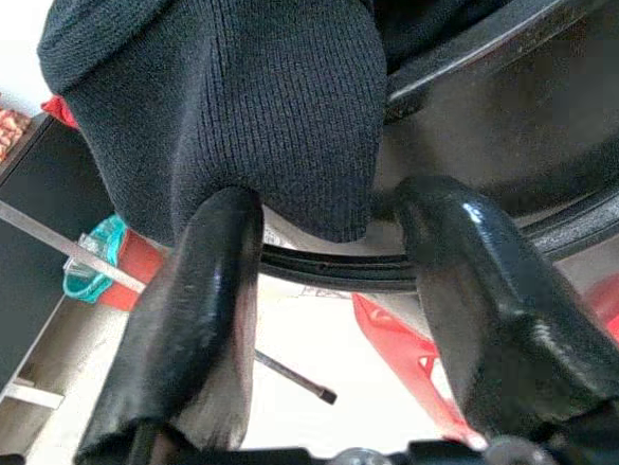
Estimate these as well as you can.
Between point (469,393) and point (268,167), the nearer to the camera turns out to be point (469,393).
The range from the camera to point (325,10) is 9.6 cm.
Point (469,393) lies at a distance from point (255,104) of about 7.1 cm.
As far as I can tell, point (255,104) is 9.4 cm from the camera.
